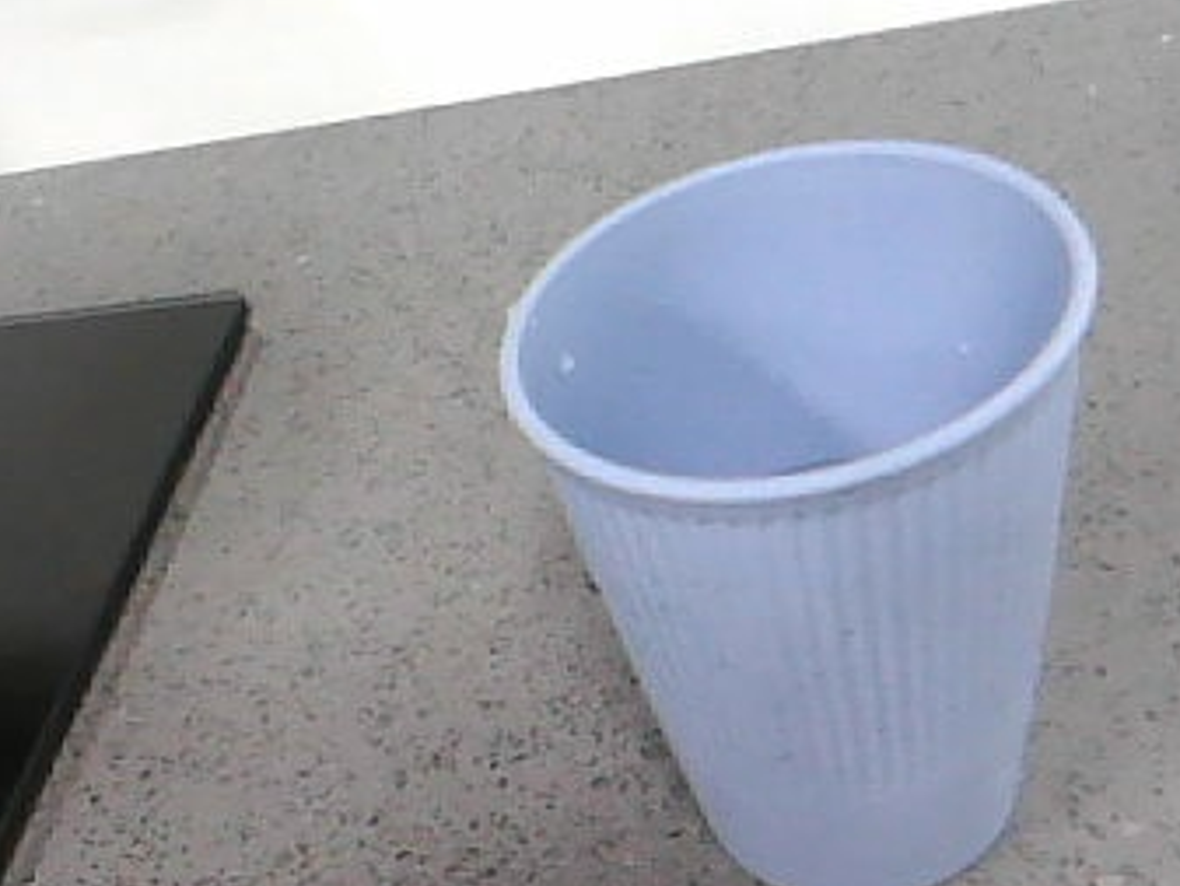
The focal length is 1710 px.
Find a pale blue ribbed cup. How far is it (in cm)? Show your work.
Position in the image: (796, 376)
Opposite edges: (722, 842), (825, 145)
Apparent span = √((825 − 722)² + (842 − 145)²) = 705 px
Real span ≈ 11.7 cm
Depth = focal length × real span / apparent span = 1710 × 11.7 / 705 = 28.4 cm
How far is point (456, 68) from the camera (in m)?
0.544
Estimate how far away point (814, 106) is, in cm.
48.7
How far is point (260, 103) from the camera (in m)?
0.565
